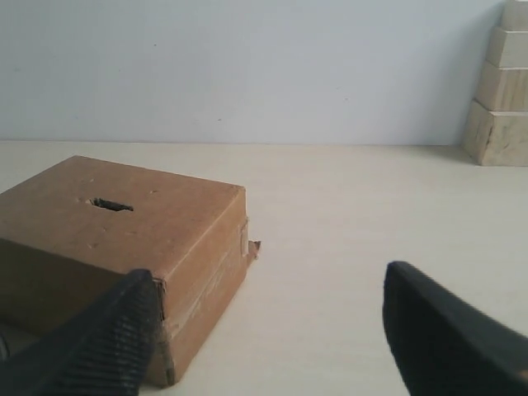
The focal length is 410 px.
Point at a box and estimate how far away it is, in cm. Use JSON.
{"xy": [496, 138], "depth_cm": 58.7}
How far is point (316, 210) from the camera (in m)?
0.518
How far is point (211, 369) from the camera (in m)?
0.323
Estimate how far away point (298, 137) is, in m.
0.690
